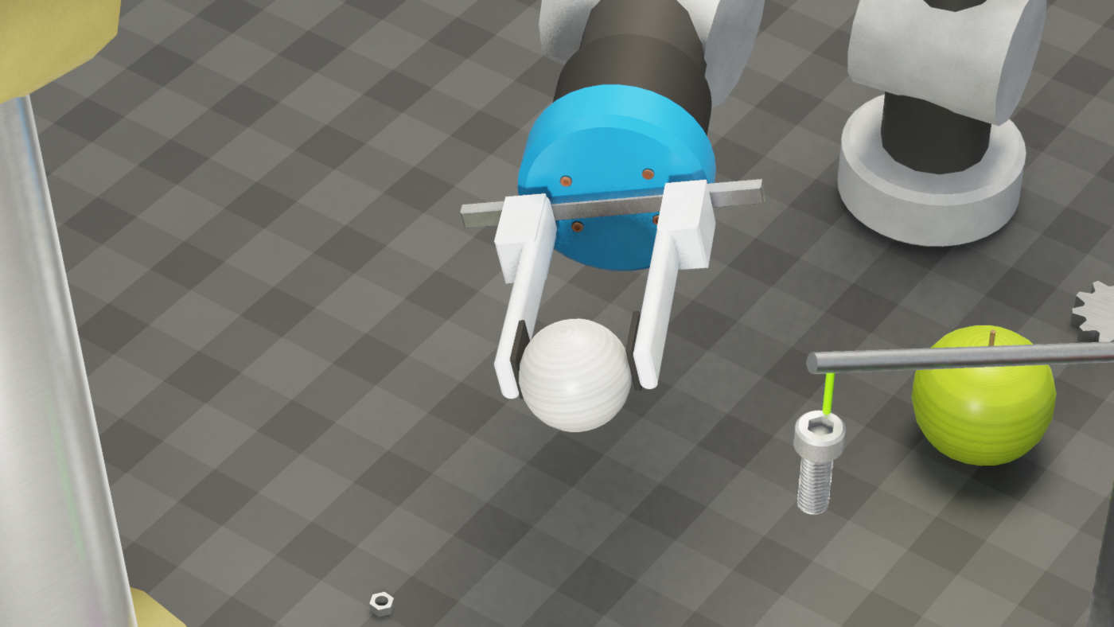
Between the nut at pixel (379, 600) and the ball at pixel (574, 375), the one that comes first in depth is the ball.
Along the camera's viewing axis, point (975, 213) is 1.64 m out.
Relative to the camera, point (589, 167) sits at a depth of 1.31 m.
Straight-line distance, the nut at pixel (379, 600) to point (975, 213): 0.38 m.
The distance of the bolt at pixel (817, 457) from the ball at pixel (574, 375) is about 0.10 m.
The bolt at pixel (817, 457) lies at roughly 1.19 m from the camera.
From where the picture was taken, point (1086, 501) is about 1.52 m away.
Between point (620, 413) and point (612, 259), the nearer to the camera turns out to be point (612, 259).
